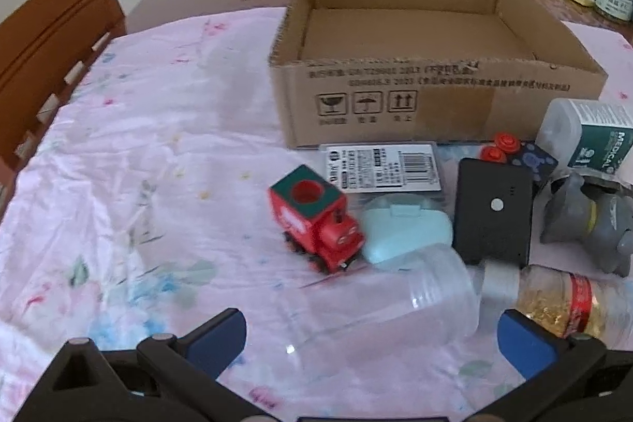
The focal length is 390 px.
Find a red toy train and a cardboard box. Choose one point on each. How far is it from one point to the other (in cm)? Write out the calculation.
Red toy train: pixel (309, 206), depth ≈ 19.9 cm
Cardboard box: pixel (340, 75), depth ≈ 23.3 cm
Difference in the image plane ≈ 8.6 cm
Depth difference = 23.3 − 19.9 = 3.4 cm
Total distance = √(difference in the image plane² + depth difference²) = √(8.6² + 3.4²) = 9.2 cm
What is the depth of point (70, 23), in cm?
39.9
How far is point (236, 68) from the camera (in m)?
0.349
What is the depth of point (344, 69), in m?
0.229
